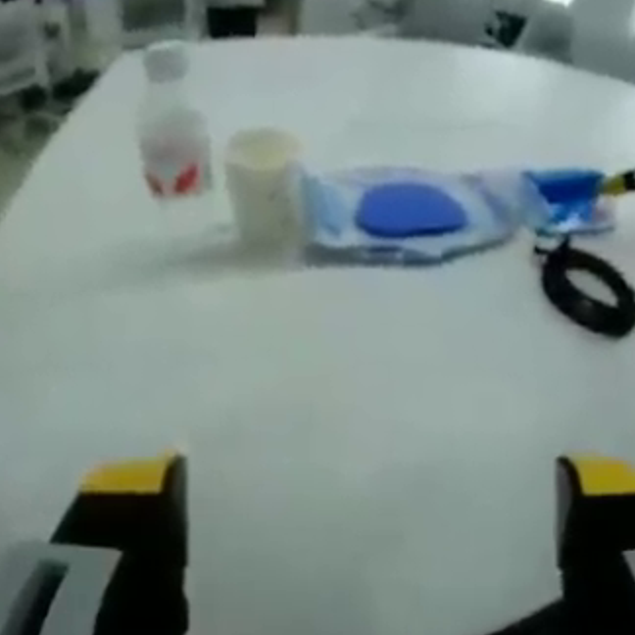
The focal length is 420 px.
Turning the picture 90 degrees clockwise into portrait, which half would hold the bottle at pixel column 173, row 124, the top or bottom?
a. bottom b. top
b.
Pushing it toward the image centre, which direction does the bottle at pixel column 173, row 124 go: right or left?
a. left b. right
b.
